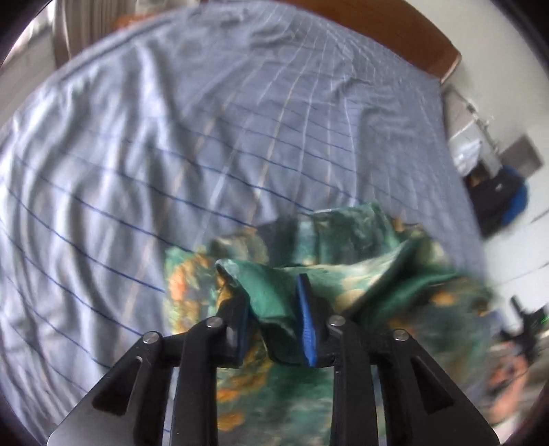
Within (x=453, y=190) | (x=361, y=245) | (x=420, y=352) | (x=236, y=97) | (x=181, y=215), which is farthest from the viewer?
(x=453, y=190)

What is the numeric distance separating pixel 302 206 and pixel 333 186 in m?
0.07

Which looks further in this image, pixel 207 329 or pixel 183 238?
pixel 183 238

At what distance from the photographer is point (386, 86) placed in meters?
0.73

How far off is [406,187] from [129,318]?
0.51 m

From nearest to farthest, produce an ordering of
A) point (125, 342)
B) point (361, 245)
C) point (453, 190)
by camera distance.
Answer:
point (125, 342), point (361, 245), point (453, 190)

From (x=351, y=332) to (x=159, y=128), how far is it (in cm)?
29.1

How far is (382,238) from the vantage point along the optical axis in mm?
249

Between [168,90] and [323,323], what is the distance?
36.9 cm

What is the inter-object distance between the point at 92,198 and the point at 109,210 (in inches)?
1.27

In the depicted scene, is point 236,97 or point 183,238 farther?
point 236,97

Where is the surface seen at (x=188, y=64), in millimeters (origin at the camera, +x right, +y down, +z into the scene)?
(-171, -331, 309)

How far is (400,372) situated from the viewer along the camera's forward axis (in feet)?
0.16

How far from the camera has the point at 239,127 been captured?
282mm

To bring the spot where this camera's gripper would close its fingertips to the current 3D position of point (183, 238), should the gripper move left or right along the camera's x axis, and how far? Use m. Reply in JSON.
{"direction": "left", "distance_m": 0.086}

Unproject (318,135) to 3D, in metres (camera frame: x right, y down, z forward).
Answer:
(0.080, -0.163, 0.343)

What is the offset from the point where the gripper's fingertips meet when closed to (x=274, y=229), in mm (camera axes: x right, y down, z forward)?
(2, -34, 89)

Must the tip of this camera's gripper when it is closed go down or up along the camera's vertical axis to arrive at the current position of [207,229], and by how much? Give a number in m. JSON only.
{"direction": "up", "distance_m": 0.034}

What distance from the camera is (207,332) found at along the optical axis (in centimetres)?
6.9

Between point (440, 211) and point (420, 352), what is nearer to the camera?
point (420, 352)

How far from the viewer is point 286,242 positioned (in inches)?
8.39

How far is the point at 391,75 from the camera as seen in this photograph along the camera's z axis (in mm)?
790

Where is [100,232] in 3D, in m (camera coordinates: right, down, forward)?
(-0.172, 0.004, 0.160)

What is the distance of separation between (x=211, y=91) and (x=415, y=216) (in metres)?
0.44

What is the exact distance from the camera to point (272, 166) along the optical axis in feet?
0.90

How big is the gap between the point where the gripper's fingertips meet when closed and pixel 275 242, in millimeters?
81

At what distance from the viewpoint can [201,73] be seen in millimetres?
308
